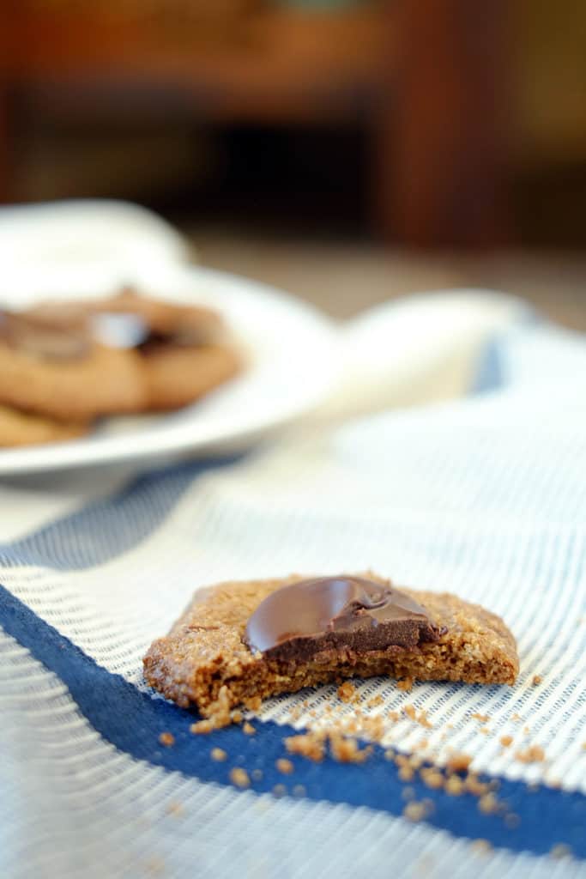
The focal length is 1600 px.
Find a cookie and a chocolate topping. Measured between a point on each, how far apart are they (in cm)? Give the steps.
Cookie: at (323, 639), depth ≈ 26.3 cm
Chocolate topping: at (337, 619), depth ≈ 26.6 cm
Gap in the image plane ≈ 0.4 cm
Depth gap = 26.6 - 26.3 = 0.3 cm
Distance = √(gap in the image plane² + depth gap²) = √(0.4² + 0.3²) = 0.5 cm
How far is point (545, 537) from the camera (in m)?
0.321
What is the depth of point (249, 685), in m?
0.262
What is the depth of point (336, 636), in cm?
26.4
